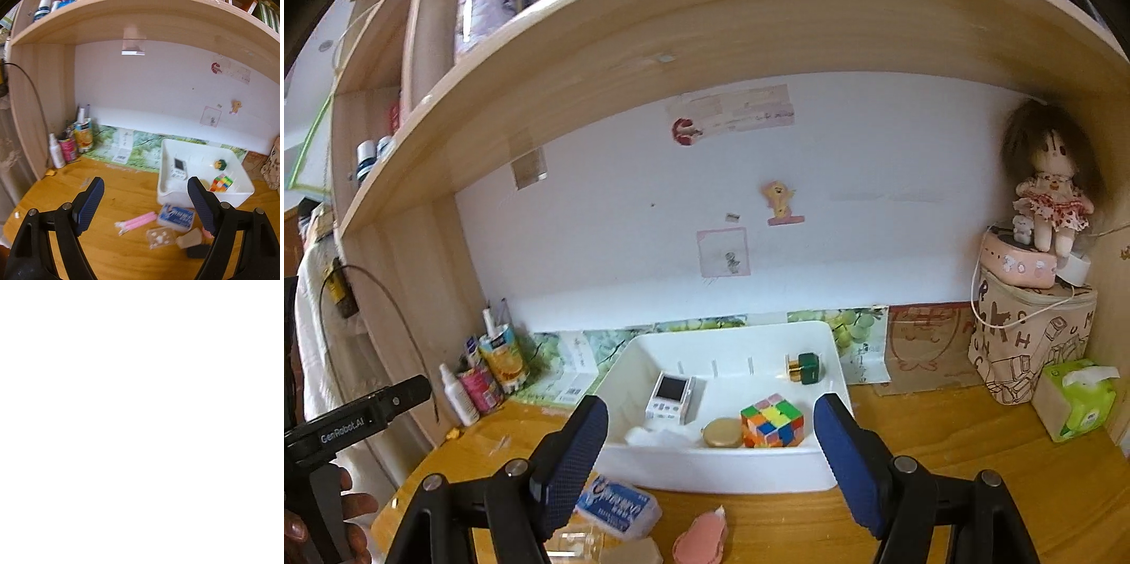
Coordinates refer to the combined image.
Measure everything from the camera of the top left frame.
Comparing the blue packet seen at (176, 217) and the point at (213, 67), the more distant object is the point at (213, 67).
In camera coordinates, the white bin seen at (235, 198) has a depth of 0.283 m.
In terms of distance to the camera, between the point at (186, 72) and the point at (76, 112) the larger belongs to the point at (76, 112).
